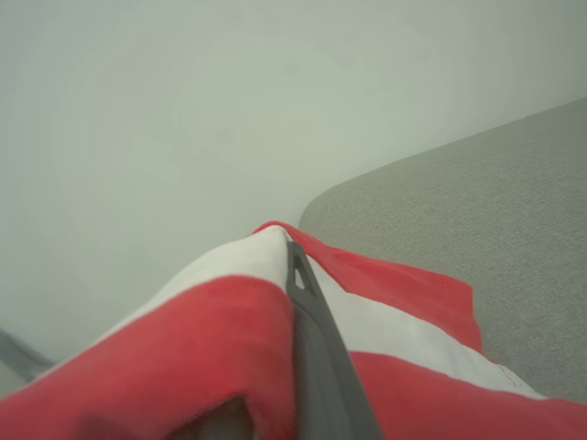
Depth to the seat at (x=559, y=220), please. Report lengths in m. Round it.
The seat at (x=559, y=220) is at a depth of 0.26 metres.
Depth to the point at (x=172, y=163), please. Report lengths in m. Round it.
The point at (x=172, y=163) is at a depth of 0.59 metres.
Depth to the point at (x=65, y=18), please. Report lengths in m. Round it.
The point at (x=65, y=18) is at a depth of 0.47 metres.
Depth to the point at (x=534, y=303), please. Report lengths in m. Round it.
The point at (x=534, y=303) is at a depth of 0.21 metres.
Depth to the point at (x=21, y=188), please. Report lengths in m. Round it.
The point at (x=21, y=188) is at a depth of 0.60 metres.
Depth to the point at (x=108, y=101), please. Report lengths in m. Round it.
The point at (x=108, y=101) is at a depth of 0.53 metres.
